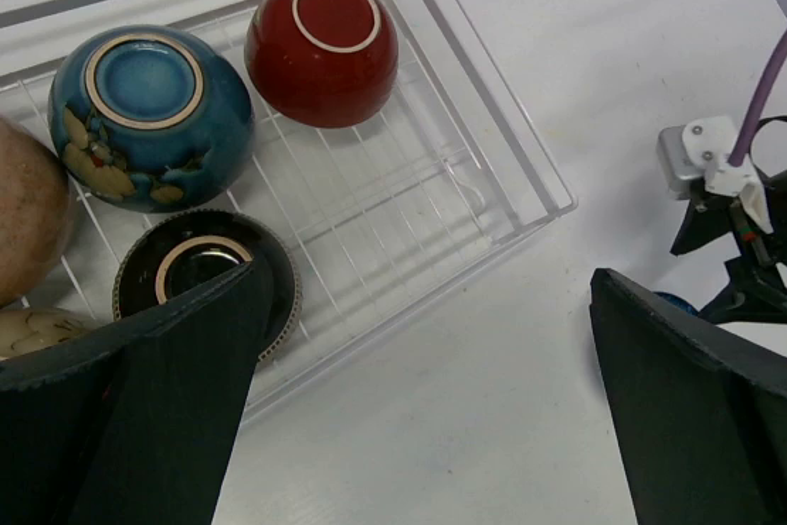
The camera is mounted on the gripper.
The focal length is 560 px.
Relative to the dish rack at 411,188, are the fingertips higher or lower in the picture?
lower
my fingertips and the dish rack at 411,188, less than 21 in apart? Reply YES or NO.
YES
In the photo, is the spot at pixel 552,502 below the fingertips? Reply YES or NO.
YES
